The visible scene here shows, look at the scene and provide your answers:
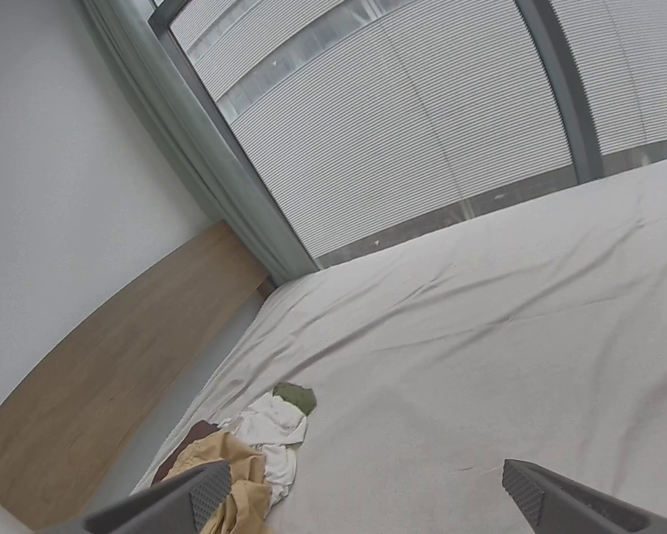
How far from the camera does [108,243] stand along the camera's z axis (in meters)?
1.057

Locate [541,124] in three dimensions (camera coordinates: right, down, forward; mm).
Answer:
(810, -611, 973)

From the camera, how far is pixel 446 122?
3.657 feet

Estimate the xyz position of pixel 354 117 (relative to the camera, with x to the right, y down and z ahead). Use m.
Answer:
(0.079, -0.652, 1.233)

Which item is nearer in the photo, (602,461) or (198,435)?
(602,461)

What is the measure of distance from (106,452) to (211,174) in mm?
1216

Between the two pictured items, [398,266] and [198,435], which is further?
[398,266]

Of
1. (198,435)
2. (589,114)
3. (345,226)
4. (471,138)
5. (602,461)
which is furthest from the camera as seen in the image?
(345,226)

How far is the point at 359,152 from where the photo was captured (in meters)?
1.295

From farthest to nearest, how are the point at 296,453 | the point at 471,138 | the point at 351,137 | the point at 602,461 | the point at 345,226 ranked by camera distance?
the point at 345,226, the point at 351,137, the point at 471,138, the point at 296,453, the point at 602,461

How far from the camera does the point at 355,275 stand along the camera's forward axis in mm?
1190

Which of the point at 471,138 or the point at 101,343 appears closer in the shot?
the point at 101,343

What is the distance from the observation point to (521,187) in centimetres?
110.6

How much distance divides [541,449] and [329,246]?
1337 millimetres

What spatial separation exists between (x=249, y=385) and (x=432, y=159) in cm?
112.7

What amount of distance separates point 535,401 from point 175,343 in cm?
119.1

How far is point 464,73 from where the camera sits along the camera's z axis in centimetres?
100.3

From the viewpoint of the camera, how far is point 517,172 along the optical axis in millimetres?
1087

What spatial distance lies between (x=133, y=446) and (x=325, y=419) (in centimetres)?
79.8

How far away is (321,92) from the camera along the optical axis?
1.228 m

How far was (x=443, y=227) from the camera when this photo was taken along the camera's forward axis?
1.292 m

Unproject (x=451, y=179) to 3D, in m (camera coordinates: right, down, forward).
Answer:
(0.499, -0.390, 1.203)

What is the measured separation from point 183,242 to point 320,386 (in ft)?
3.497
